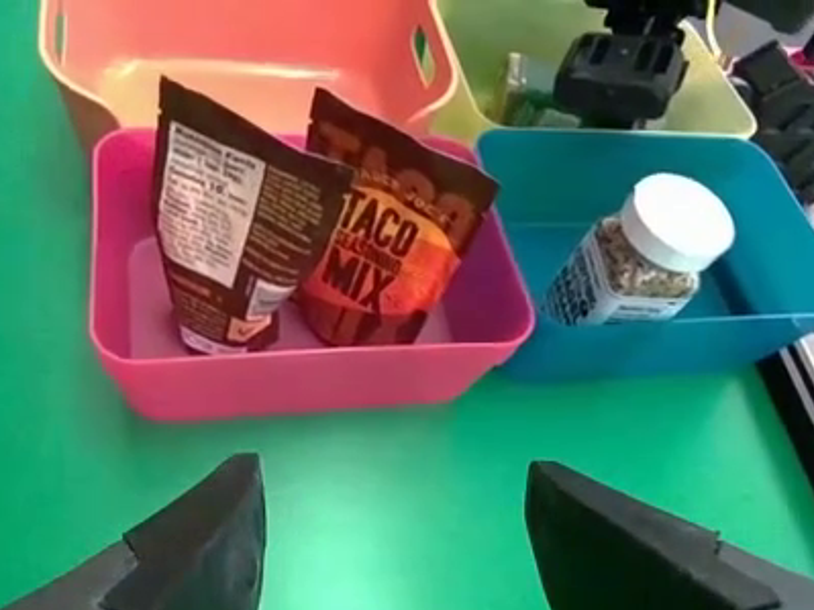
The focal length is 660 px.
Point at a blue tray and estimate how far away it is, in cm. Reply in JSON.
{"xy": [782, 276], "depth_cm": 37.0}
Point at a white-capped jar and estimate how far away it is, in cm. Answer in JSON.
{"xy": [639, 249], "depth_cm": 27.9}
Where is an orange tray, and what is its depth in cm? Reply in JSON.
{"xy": [239, 52], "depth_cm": 42.4}
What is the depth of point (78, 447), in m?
0.292
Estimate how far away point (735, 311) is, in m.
0.397
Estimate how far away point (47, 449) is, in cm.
28.9
